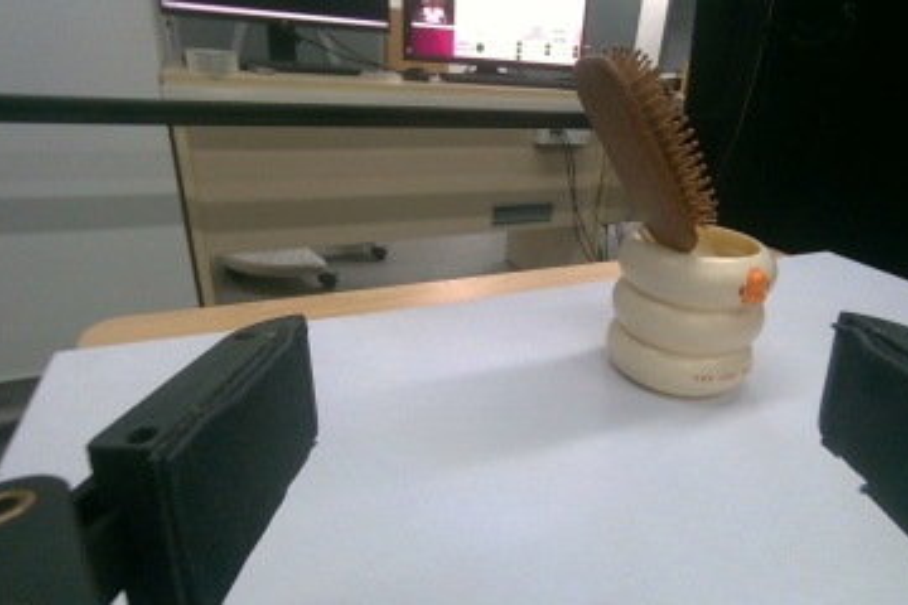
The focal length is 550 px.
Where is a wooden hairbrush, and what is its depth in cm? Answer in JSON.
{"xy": [646, 134], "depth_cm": 28.9}
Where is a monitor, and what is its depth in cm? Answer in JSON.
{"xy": [490, 34], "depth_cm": 175.5}
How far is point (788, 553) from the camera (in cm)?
25.5
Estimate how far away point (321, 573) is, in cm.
22.6
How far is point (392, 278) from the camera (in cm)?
210.0
